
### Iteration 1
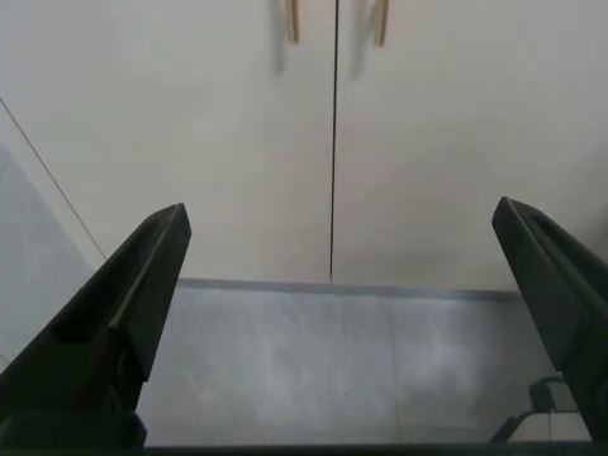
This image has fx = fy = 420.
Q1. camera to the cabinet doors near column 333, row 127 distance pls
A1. About 475 mm.

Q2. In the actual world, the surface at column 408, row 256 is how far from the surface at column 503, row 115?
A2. Around 267 mm.

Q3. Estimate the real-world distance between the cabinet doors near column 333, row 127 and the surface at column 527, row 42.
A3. approx 208 mm


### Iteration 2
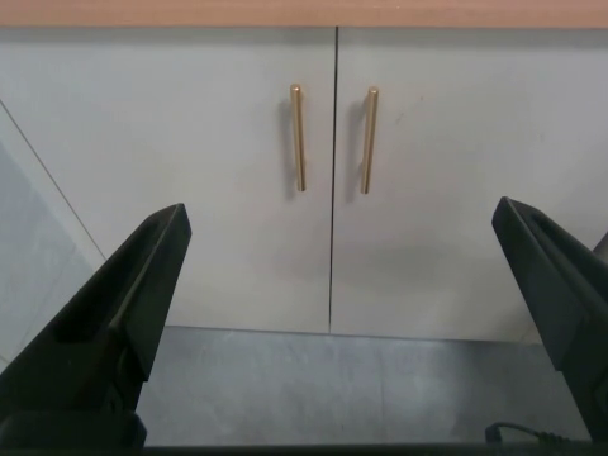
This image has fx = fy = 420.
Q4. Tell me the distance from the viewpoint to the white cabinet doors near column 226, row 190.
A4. Around 554 mm.

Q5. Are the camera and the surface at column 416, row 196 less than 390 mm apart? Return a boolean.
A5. false


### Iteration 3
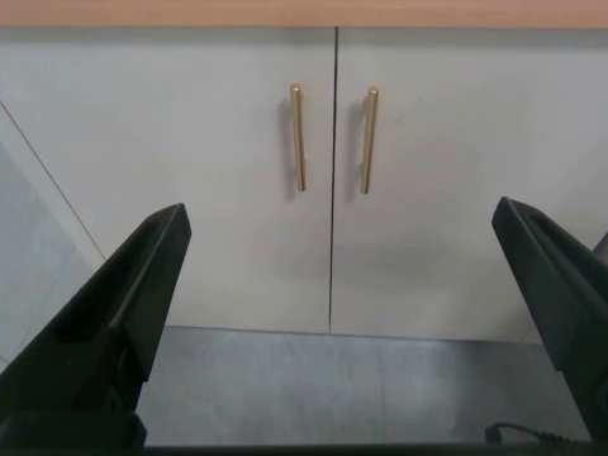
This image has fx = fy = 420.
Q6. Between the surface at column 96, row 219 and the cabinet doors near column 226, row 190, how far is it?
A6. I'd say 214 mm.

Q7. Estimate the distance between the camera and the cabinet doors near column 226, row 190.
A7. About 554 mm from the camera.

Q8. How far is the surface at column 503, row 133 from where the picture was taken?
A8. Roughly 461 mm.

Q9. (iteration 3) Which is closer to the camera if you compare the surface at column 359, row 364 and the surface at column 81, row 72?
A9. The surface at column 81, row 72 is closer.

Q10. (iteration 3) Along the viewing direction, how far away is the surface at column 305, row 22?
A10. 375 mm or so.

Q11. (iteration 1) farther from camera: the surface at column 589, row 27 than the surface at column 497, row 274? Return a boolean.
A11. false

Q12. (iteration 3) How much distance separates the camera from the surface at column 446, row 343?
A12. It's 956 mm away.

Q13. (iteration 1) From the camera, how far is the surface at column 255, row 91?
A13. 445 mm or so.

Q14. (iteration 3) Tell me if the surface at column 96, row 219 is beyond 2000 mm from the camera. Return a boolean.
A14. false

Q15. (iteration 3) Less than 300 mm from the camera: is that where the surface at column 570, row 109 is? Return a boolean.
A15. false

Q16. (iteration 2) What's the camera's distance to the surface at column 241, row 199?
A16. Maybe 566 mm.

